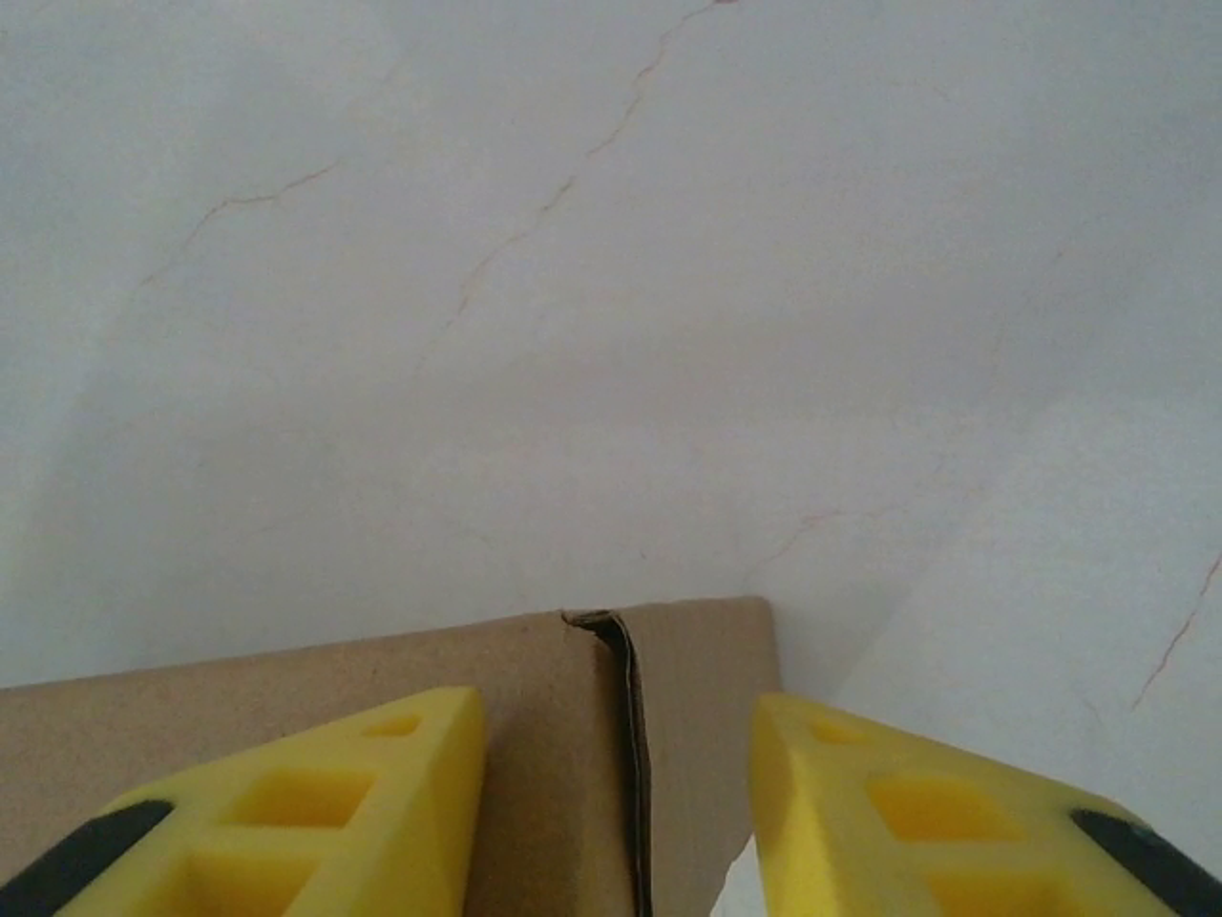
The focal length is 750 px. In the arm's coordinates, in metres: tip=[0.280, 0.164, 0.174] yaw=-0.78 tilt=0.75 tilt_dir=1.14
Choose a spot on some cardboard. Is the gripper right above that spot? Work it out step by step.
Cardboard: pixel (613, 810)
Going straight down, the gripper lands at: (653, 712)
Gap right in the picture ≈ -0.004 m
Gap up in the picture ≈ -0.013 m
Picture right, in the arm's axes = (cos(yaw), sin(yaw)) = (cos(-0.78), sin(-0.78)) = (0.711, -0.703)
Picture up, in the arm's axes = (-sin(yaw), cos(yaw)) = (0.703, 0.711)
Move = gap right × picture right + gap up × picture up = -0.004 × (0.711, -0.703) + (-0.013) × (0.703, 0.711) = (-0.012, -0.006) m
Target = tip + move = (0.280, 0.164) + (-0.012, -0.006) = (0.268, 0.158) m
Length of the move = √((-0.012)² + (-0.006)²) = 0.013 m
Lined up (within 0.02 m)? 0.013 < 0.02, so yes
